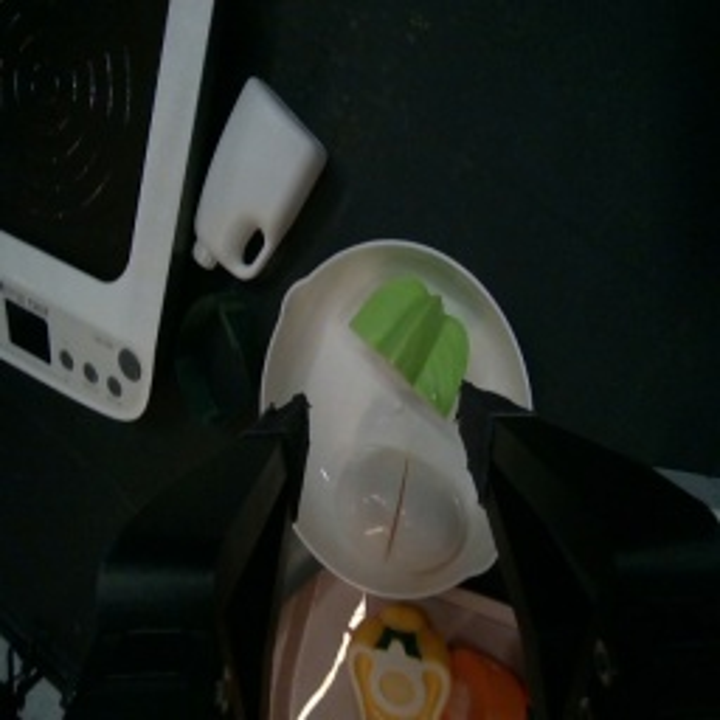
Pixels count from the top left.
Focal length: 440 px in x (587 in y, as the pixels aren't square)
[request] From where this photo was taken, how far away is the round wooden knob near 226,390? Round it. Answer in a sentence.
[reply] I can't tell, because I don't see any round wooden knob.
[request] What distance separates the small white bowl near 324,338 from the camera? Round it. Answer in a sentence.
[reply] That's 8 inches.
